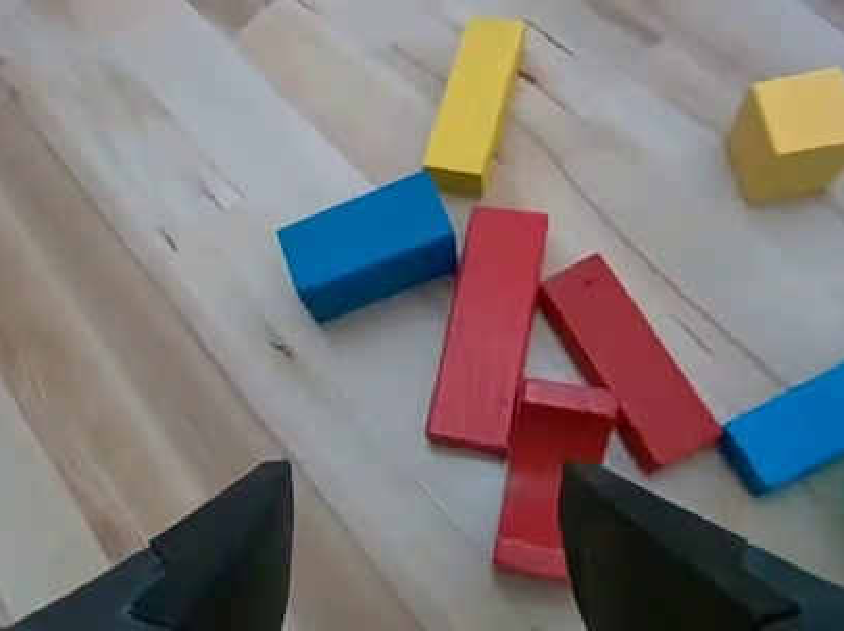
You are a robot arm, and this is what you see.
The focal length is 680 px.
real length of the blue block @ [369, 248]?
~6.0 cm.

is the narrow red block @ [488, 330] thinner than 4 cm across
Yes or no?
Yes.

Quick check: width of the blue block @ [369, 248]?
~3.7 cm.

